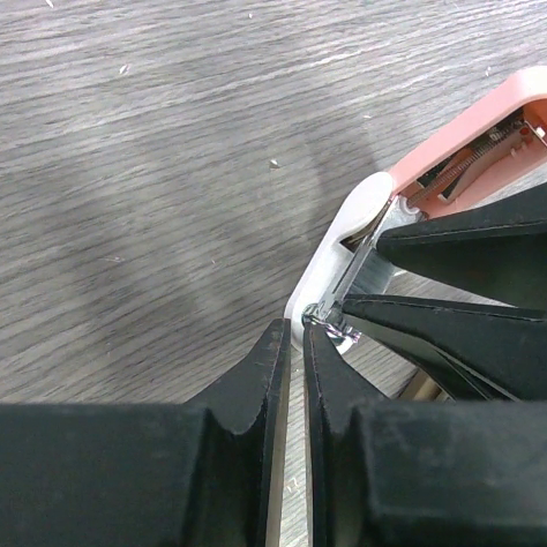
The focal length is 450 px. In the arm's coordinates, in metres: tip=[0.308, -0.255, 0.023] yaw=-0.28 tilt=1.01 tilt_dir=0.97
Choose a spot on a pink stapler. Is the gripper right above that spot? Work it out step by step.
Pink stapler: pixel (529, 120)
Where the gripper would land: (293, 330)
Error right in the image ≈ 0.045 m
Error up in the image ≈ 0.060 m
Image right, in the arm's axes = (cos(yaw), sin(yaw)) = (cos(-0.28), sin(-0.28)) = (0.961, -0.276)
Image up, in the arm's axes = (-sin(yaw), cos(yaw)) = (0.276, 0.961)
Move = error right * image right + error up * image up = 0.045 * (0.961, -0.276) + 0.060 * (0.276, 0.961) = (0.060, 0.045) m
Target = tip + move = (0.308, -0.255) + (0.060, 0.045) = (0.368, -0.210) m
Length of the move = sqrt(0.060^2 + 0.045^2) = 0.075 m
Lined up (within 0.02 m)? 0.075 >= 0.02, so no
